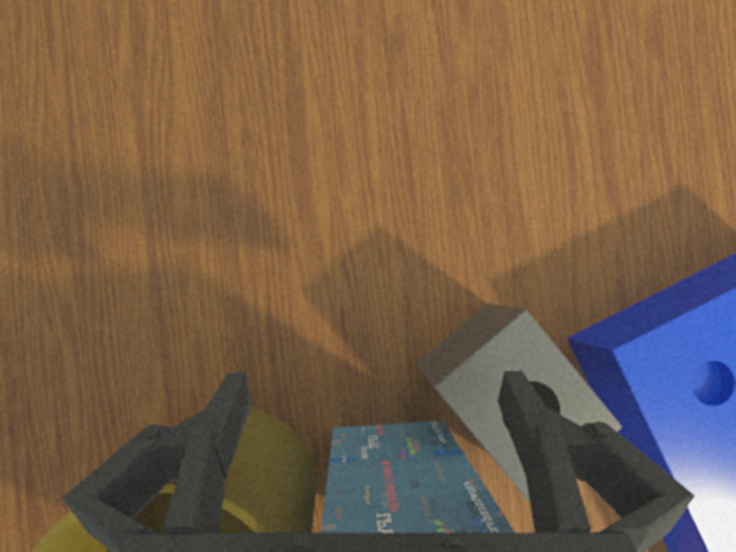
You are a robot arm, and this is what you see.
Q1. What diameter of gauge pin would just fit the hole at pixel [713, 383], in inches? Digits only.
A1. 0.9

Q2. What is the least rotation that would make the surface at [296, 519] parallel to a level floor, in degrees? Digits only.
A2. 88

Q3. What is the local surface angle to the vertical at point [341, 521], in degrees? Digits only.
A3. 0

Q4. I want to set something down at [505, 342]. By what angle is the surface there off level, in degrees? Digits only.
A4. 0

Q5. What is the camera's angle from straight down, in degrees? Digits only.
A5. 2

